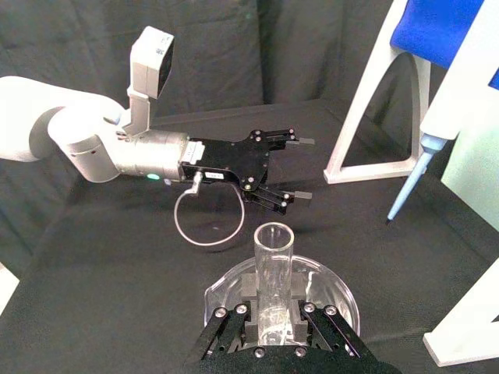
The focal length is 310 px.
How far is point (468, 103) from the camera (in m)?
0.246
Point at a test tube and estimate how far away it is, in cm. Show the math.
Location: (274, 238)
Endpoints: (256, 283), (290, 283)
Span in pixels = 290 - 256 = 34 px
Actual span ≈ 1.5 cm
Distance from the camera = focal length * actual span / span in pixels = 310 * 1.5 / 34 = 13.7 cm
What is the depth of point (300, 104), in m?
0.755
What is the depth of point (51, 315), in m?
0.332
